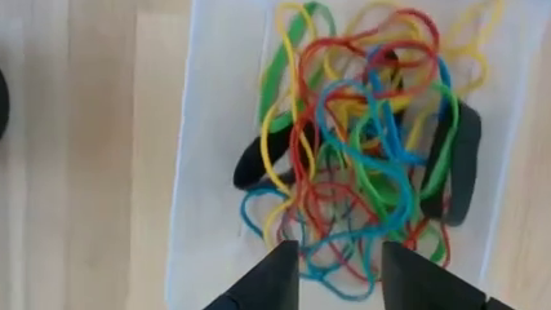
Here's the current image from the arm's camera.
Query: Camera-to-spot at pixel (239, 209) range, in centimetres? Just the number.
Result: 25.8
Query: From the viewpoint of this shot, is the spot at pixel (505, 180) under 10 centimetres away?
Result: No.
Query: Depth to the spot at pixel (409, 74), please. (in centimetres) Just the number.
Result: 20.9
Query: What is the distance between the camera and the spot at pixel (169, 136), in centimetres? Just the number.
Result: 26.6
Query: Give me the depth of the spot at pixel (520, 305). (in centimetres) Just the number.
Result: 22.3
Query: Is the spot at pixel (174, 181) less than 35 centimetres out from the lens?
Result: Yes.
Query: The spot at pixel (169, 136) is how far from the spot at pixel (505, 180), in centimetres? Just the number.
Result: 19.8
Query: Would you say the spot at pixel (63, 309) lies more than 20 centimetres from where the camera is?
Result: Yes.
